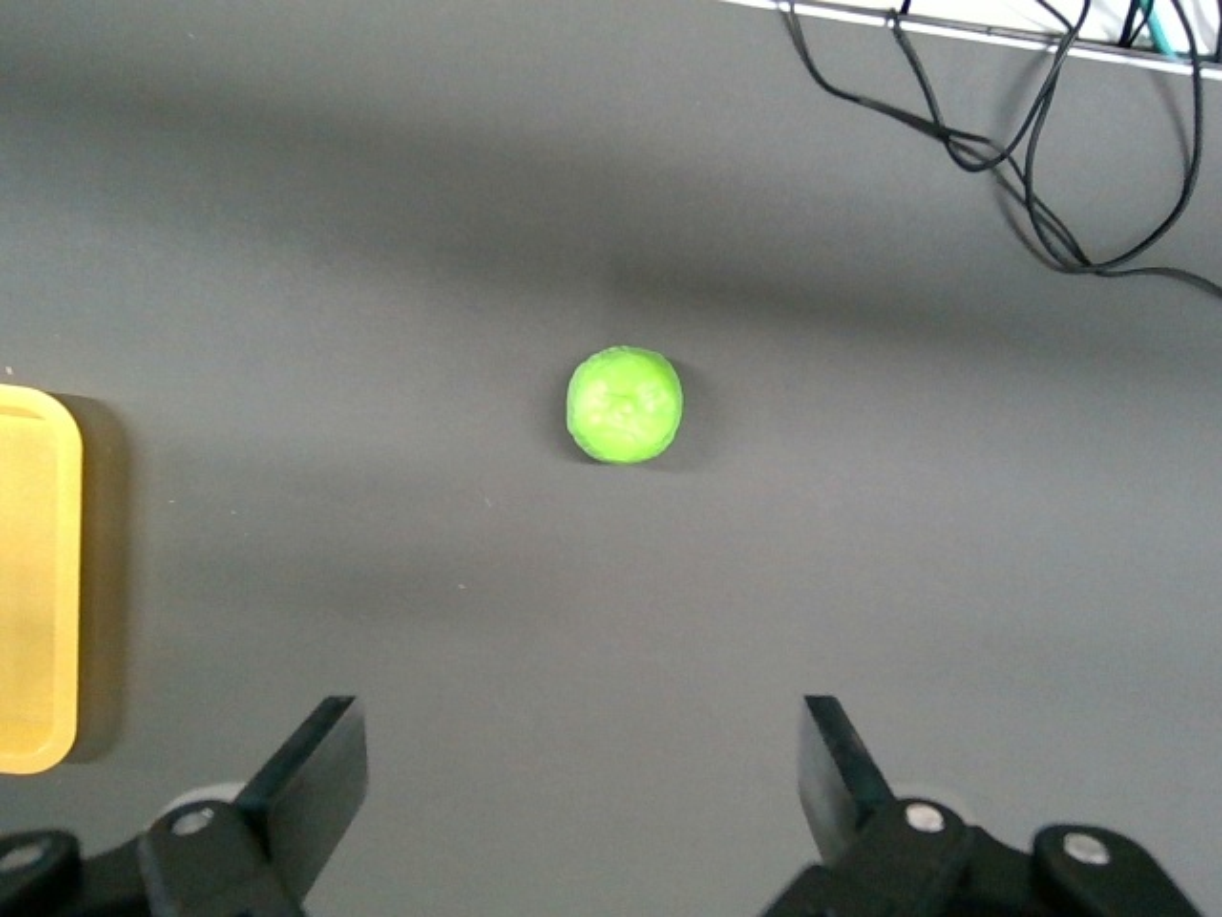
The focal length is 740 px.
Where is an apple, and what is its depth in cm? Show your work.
Location: (625, 405)
Endpoints: (625, 346), (625, 463)
Apparent size = 463 − 346 = 117 px
True size ≈ 7.0 cm
Distance from the camera = focal length × true size ÷ apparent size = 740 × 7.0 ÷ 117 = 44.3 cm
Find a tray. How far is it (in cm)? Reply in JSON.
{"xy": [33, 575], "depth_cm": 50.8}
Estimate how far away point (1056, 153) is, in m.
0.48
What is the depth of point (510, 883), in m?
0.55
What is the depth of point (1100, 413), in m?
0.51
